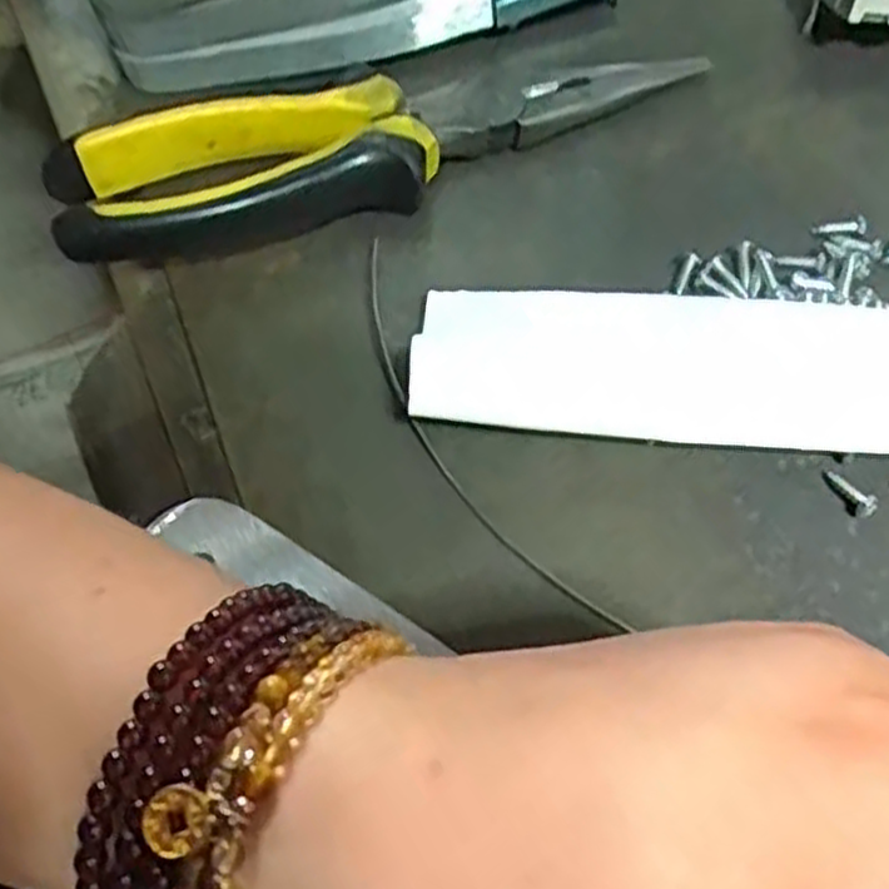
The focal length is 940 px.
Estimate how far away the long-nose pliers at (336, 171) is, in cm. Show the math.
Edge pixels: (46, 193), (711, 65)
Actual size across the line of sight ≈ 19.7 cm
Apparent size = √((711 - 46)² + (193 - 65)²) = 677 px
Distance from the camera = focal length · actual size / apparent size = 940 · 19.7 / 677 = 27.4 cm
